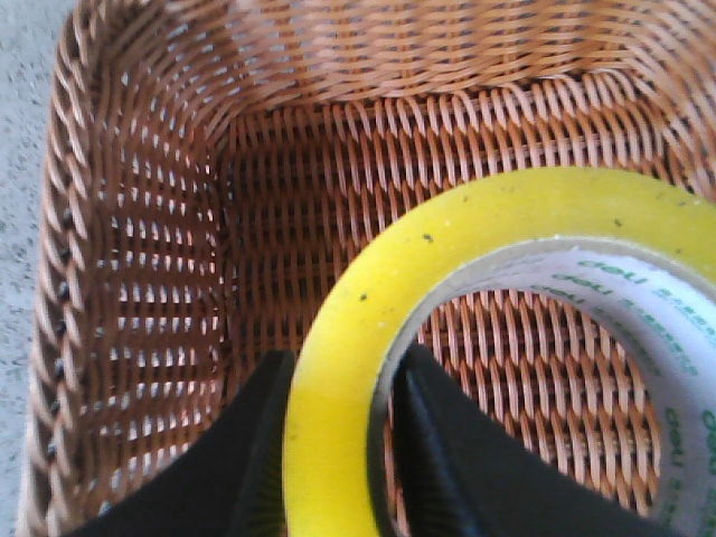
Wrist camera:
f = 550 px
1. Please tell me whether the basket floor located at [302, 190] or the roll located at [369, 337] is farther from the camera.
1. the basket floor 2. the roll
1
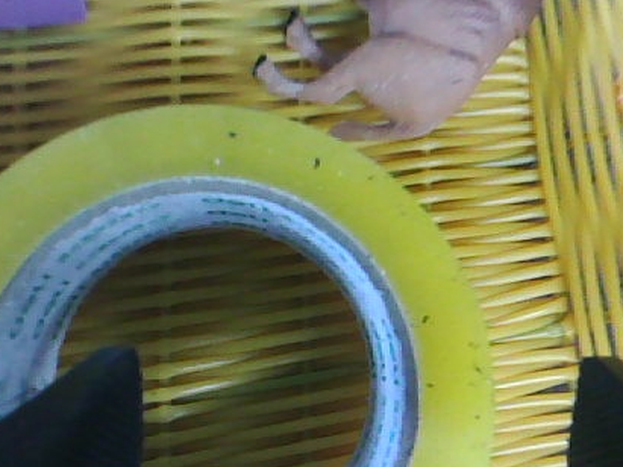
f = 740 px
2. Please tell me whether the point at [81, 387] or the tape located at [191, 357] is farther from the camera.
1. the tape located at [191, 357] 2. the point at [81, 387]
1
